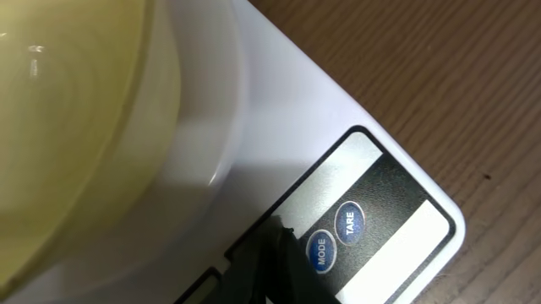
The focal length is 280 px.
Is the TARE button at (348,219)'s width bigger than 0.025 m?
Answer:
no
How far is it from the pale yellow bowl at (90,78) over to the TARE button at (348,219)? Measure in meters.
Answer:
0.096 m
